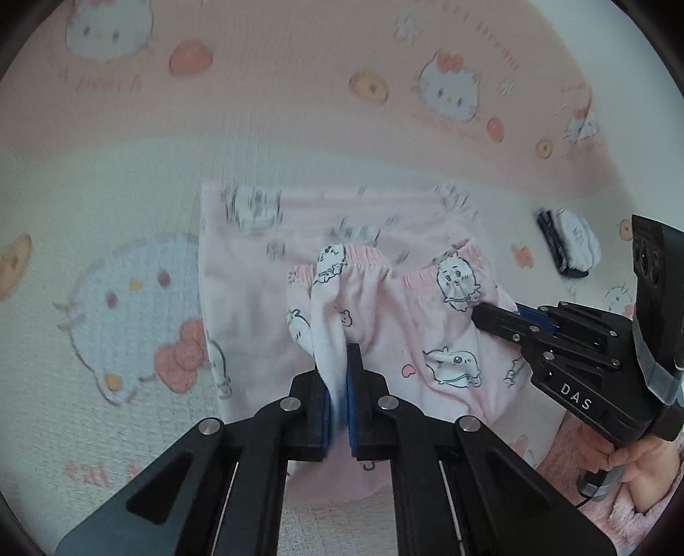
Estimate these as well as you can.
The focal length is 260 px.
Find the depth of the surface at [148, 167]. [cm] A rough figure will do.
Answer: Looks like 18 centimetres.
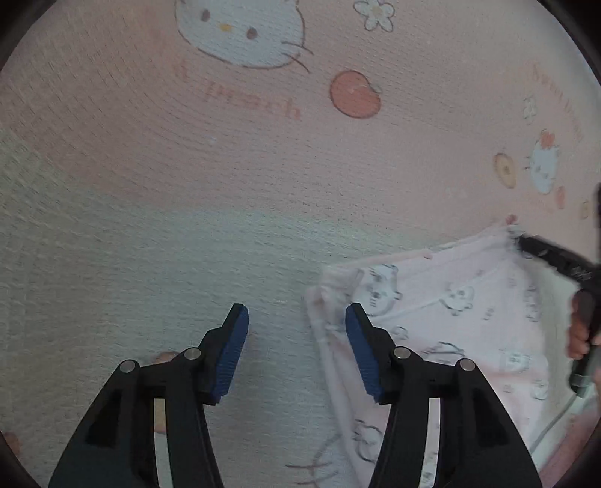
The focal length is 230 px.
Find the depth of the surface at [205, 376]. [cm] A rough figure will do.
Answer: Looks like 6 centimetres.
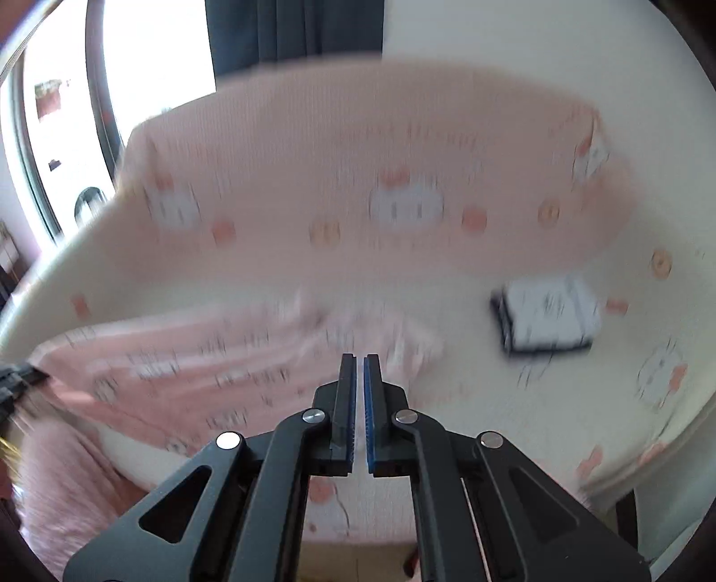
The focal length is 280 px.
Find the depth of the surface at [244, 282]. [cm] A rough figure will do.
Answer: Looks like 56 centimetres.
